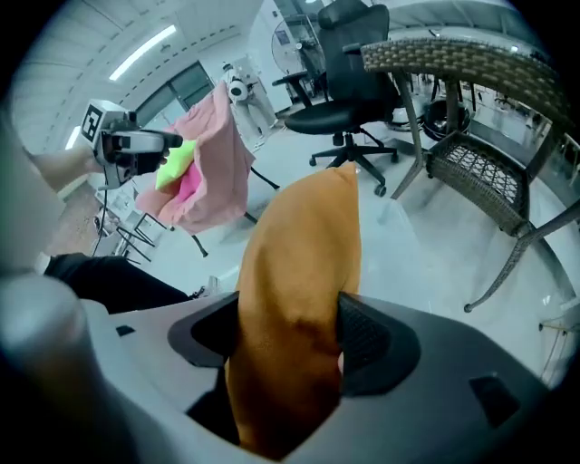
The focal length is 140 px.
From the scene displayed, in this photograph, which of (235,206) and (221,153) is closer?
(221,153)

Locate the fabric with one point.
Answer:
(304,271)

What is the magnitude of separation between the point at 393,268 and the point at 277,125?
3228 millimetres

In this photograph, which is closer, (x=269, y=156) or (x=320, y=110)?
(x=320, y=110)

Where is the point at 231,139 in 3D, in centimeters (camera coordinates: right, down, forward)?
(-25.6, -38.7, 50.9)

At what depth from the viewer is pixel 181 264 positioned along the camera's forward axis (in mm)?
1039

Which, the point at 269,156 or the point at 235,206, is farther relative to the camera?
the point at 269,156

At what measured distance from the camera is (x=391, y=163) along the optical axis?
0.796 m

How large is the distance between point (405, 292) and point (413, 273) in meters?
0.088

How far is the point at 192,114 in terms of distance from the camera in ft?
2.056

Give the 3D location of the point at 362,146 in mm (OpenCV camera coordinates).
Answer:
(477, -546, 776)

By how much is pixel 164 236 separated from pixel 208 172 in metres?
1.952

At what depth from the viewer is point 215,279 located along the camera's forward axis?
0.800m

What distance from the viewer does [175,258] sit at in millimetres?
1133

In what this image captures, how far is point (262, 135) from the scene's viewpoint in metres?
2.598

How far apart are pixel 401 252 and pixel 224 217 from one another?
2.757 ft

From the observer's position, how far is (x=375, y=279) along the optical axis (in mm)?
503

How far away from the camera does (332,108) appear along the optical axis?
20.65 inches
